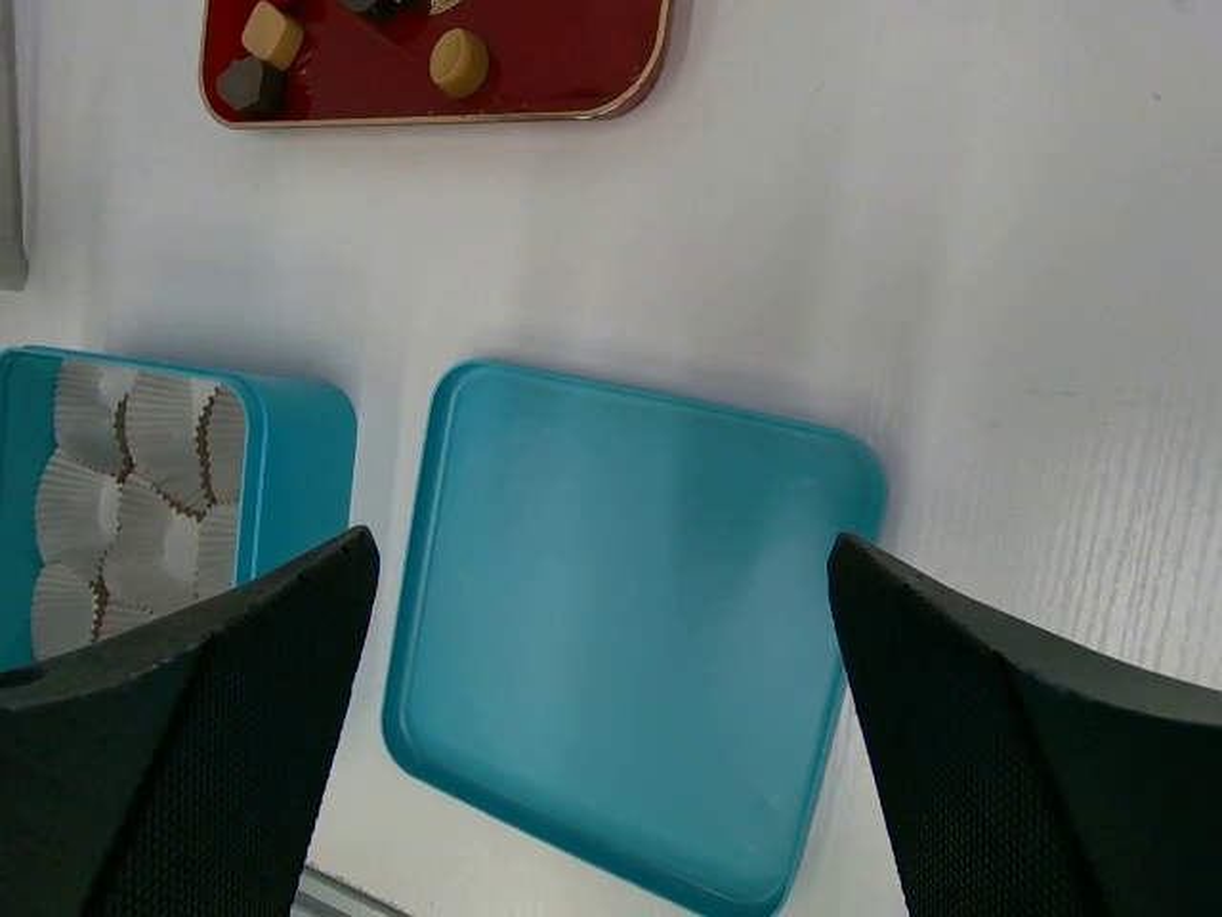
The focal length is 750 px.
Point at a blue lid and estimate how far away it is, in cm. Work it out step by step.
Pixel: (617, 677)
Opposite edges: (573, 851), (671, 397)
Size in pixels = sqrt((671 - 573)^2 + (851 - 397)^2) = 464 px
Actual size: about 18.7 cm
Distance = focal length * actual size / size in pixels = 750 * 18.7 / 464 = 30.2 cm
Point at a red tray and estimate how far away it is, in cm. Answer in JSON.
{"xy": [569, 58], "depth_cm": 29.6}
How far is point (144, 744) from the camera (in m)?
0.076
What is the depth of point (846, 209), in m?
0.259
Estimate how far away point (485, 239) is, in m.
0.316
